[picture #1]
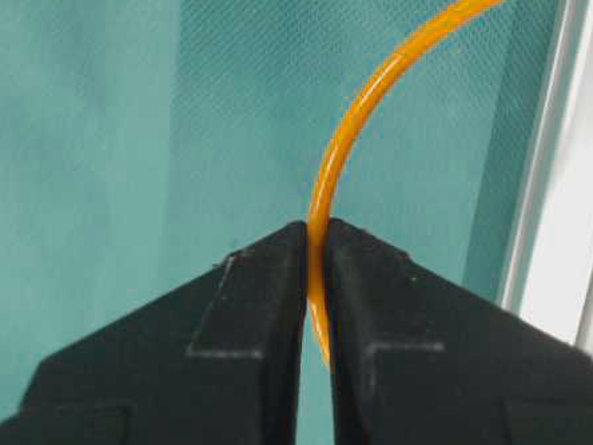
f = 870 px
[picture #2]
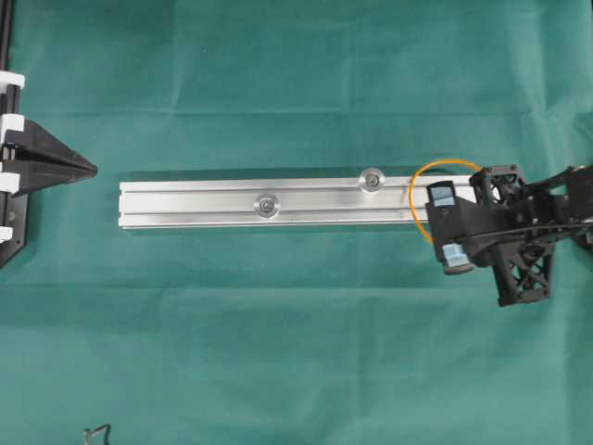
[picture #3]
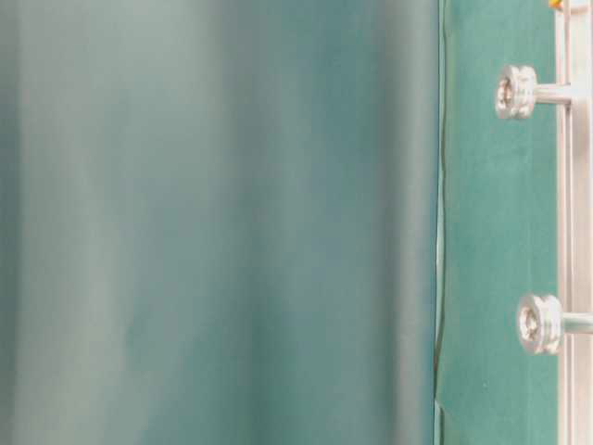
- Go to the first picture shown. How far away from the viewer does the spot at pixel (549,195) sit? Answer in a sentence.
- The depth is 21.0 centimetres.
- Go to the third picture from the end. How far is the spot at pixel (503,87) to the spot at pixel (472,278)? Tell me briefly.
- Somewhere around 5.8 centimetres.
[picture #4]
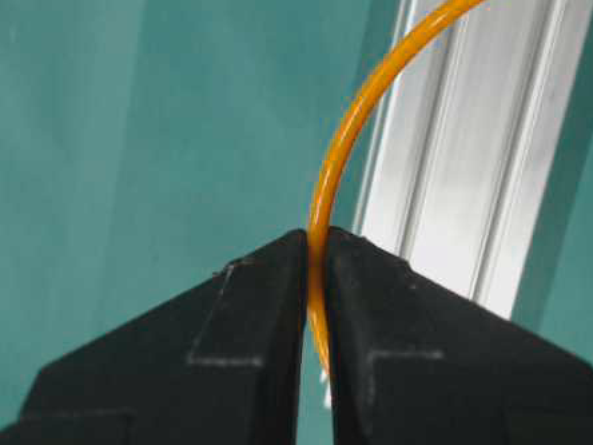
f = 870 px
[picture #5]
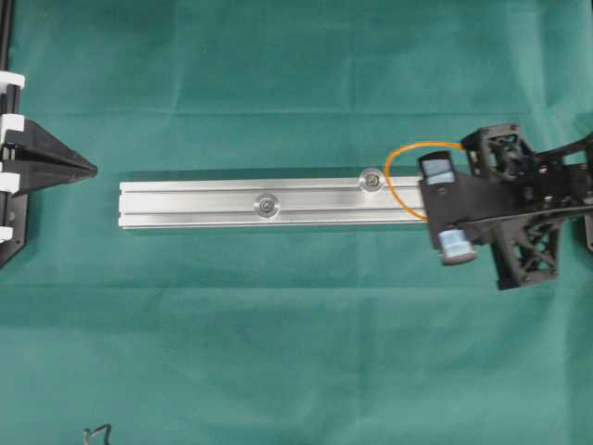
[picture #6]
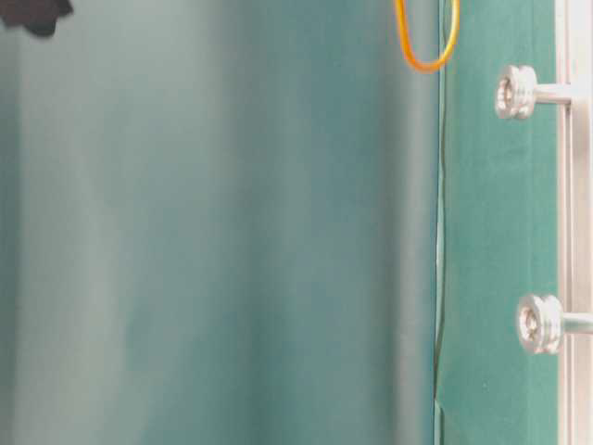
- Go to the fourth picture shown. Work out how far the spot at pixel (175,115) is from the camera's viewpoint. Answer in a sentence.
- That's 33.5 centimetres.
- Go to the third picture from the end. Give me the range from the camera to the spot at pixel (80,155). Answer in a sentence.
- It's about 33.9 centimetres away.
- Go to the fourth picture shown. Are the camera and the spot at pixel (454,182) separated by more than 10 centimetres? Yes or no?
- yes
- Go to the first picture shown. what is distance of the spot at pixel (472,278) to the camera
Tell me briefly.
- Depth: 25.4 centimetres.
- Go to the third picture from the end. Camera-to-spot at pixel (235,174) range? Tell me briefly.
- Looks like 34.5 centimetres.
